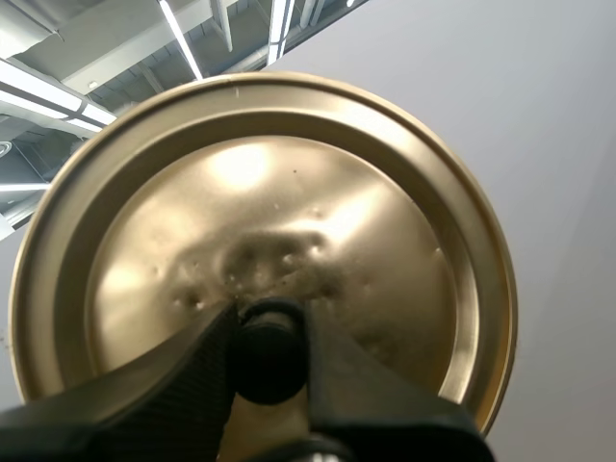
Which lies at a shorter distance from the camera: the spot at pixel (162, 24) or the gold lid @ (384, 241)? Answer: the gold lid @ (384, 241)
Depth of the spot at pixel (299, 221) from the viewer? Answer: ~154 mm
Between the gold lid @ (384, 241) and the spot at pixel (181, 101), what's the distance? Answer: ~101 mm
